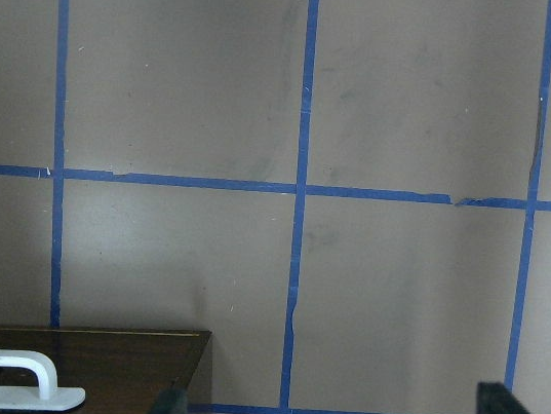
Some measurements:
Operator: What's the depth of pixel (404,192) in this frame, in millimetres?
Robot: 484 millimetres
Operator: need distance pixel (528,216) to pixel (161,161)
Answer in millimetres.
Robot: 380 millimetres
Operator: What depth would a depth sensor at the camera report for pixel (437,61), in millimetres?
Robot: 473 millimetres
